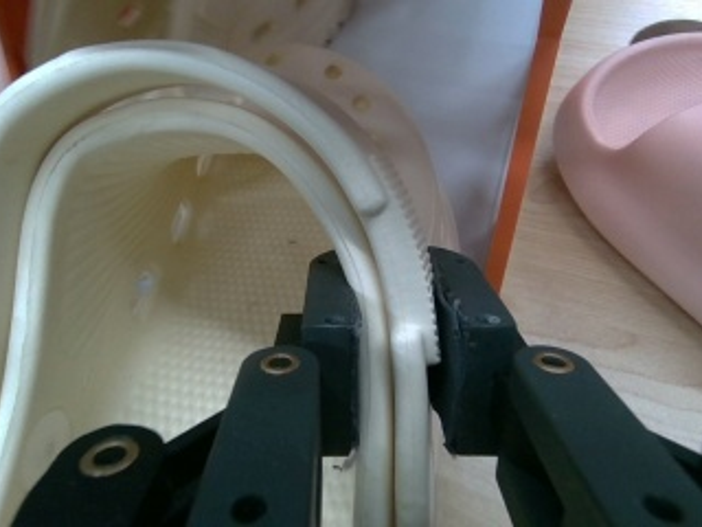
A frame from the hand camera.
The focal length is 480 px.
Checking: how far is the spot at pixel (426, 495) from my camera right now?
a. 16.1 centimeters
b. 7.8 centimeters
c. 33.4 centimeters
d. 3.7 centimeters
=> b
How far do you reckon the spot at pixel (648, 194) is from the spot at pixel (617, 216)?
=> 1.5 centimeters
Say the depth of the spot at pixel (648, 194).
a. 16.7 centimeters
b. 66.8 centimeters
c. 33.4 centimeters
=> a
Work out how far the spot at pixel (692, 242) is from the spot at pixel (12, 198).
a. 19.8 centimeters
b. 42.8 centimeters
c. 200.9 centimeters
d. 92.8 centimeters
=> a
